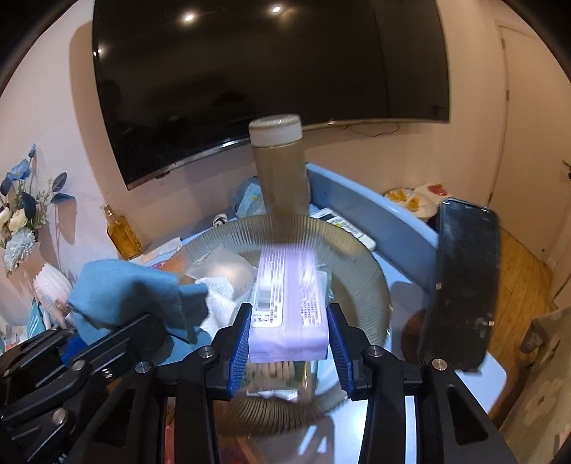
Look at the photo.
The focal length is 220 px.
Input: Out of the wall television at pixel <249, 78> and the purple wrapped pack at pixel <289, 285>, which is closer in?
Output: the purple wrapped pack
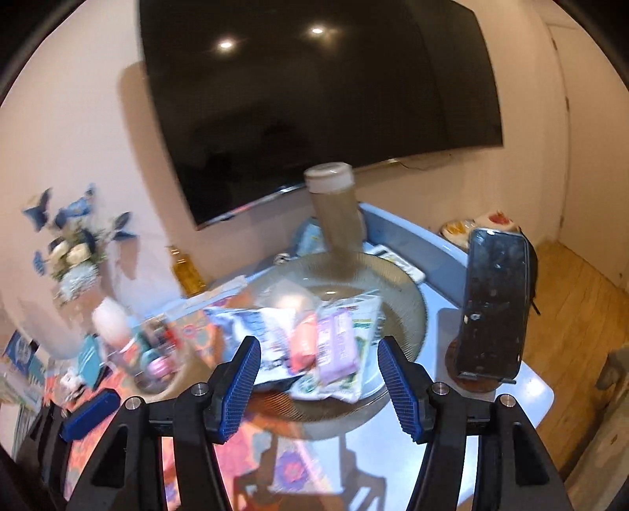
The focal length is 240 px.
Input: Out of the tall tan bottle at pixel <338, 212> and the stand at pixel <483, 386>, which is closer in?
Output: the stand
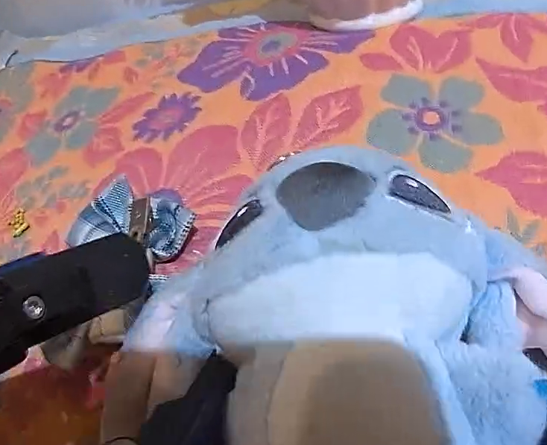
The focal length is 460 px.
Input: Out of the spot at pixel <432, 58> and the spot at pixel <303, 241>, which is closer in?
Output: the spot at pixel <303, 241>
